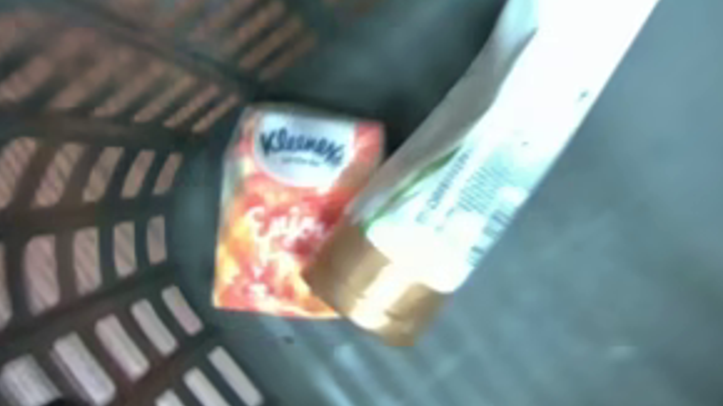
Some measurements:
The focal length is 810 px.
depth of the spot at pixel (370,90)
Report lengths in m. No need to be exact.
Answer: 0.33m
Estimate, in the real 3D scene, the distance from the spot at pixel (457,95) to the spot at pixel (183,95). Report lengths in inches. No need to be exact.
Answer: 4in
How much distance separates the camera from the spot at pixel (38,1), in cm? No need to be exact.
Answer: 18cm
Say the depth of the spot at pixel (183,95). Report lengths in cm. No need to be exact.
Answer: 27cm
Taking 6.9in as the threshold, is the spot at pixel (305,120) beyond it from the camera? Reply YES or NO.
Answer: YES
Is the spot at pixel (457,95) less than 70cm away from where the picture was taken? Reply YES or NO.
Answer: YES
